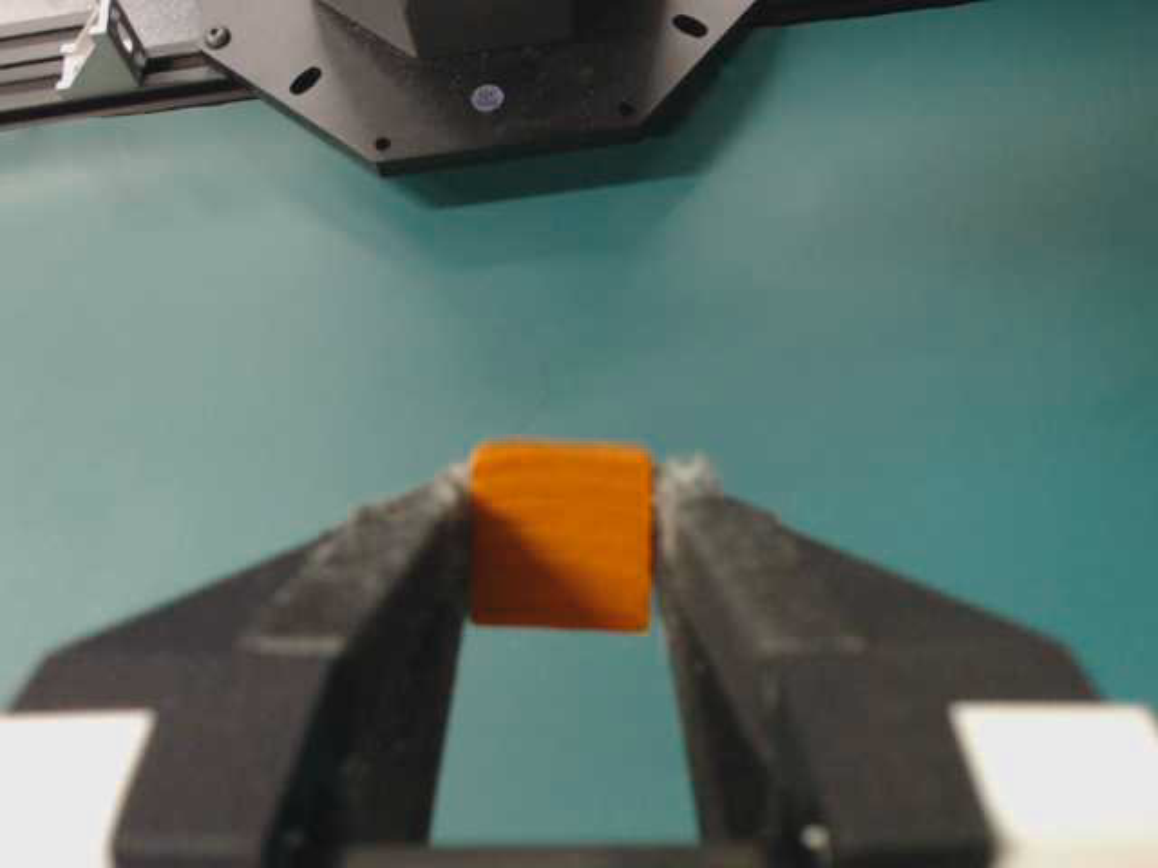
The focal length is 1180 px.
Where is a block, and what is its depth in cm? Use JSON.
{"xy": [563, 539], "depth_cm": 14.7}
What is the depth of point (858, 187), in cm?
34.1
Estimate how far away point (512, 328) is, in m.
0.330
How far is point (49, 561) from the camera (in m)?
0.308
